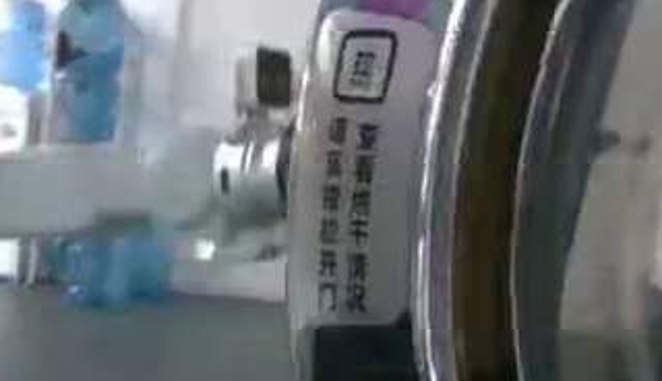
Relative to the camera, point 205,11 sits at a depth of 3.1 metres.
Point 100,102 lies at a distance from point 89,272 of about 0.7 metres.
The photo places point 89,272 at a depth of 2.7 metres.
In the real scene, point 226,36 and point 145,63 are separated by 0.4 metres, point to point.
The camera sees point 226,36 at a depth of 3.1 metres.
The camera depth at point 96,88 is 2.8 metres.
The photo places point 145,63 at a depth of 3.0 metres.
